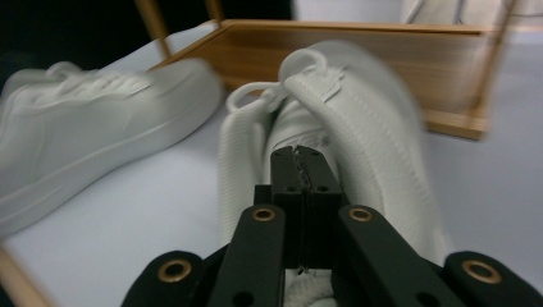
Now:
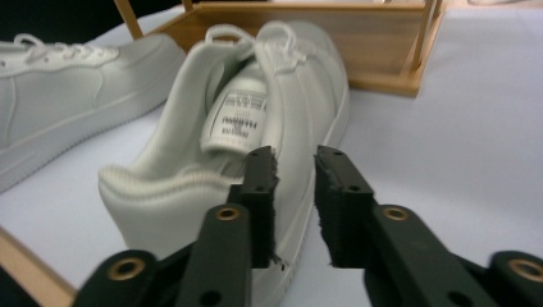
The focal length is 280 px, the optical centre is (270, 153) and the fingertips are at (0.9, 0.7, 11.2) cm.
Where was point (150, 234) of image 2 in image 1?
out of view
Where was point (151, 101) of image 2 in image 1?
[183, 131]
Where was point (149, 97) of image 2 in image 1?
[180, 127]
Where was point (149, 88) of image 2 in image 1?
[180, 118]
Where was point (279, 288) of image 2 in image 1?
out of view
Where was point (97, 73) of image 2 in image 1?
[129, 103]
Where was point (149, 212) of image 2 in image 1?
out of view
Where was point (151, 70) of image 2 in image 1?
[184, 99]
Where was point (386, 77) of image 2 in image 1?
[443, 114]
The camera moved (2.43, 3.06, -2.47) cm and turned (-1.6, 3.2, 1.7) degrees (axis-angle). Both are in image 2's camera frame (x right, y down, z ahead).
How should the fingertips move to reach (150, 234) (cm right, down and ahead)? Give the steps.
In image 1: out of view, so can't triangulate
Depth by eye ≈ 10.9 cm
Right of the camera = (x - centre x) × depth / focal length = (150 - 270) × 10.9 / 280 = -4.7 cm
Down from the camera = (y - centre y) × depth / focal length = (234 - 153) × 10.9 / 280 = 3.2 cm
Offset = (right, down, depth) - fingertips = (-4.7, 3.2, 10.9) - (0.9, 0.7, 11.2) = (-5.6, 2.5, -0.3) cm
Between the fingers? no
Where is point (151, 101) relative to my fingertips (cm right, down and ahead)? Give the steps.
In image 1: (183, 131)
Lens distortion: small
Without the rotation = (183, 131) rotated by (1.6, -3.2, -1.7) degrees = (165, 125)
Shift in y = 125 - 101 = 24 px
Pixels from centre = 125 - 153 = -28 px
Depth = (focal length × move down - pixels from centre × move ahead) / shift = (280 × 3.06 - (-28) × (-2.47)) / 24 = (856.8 - 69.16) / 24 = 787.64 / 24 = 32.8 cm
Right of the camera ≈ -14.1 cm
Down from the camera ≈ -6.1 cm
Offset = (right, down, depth) - fingertips = (-14.1, -6.1, 32.8) - (0.9, 0.7, 11.2) = (-15.0, -6.8, 21.6) cm
Between the fingers? no
